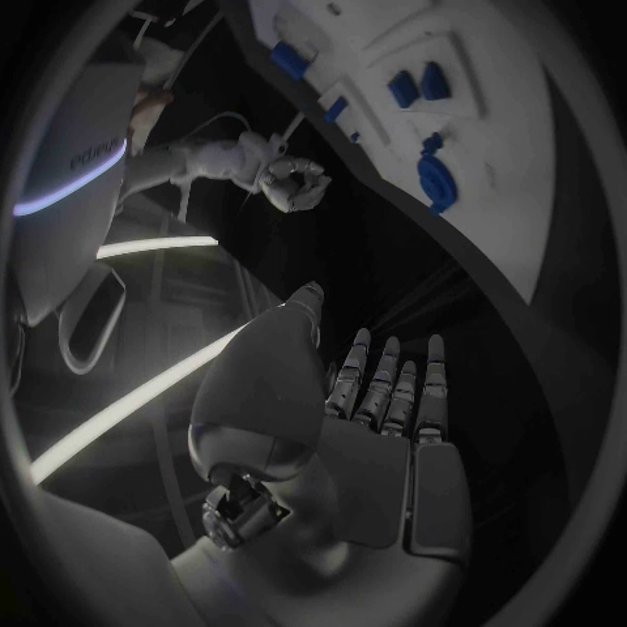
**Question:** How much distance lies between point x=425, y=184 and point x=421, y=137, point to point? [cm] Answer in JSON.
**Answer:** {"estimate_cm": 5.4}

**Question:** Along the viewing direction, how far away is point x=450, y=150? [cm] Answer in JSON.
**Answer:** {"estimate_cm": 11.9}

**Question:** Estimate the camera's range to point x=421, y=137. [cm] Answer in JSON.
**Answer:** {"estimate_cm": 14.6}

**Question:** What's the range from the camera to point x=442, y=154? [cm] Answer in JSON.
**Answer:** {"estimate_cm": 13.5}

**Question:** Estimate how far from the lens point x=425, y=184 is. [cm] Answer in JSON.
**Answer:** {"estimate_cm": 18.7}

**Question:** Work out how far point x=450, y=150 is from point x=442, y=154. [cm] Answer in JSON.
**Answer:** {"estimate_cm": 1.9}

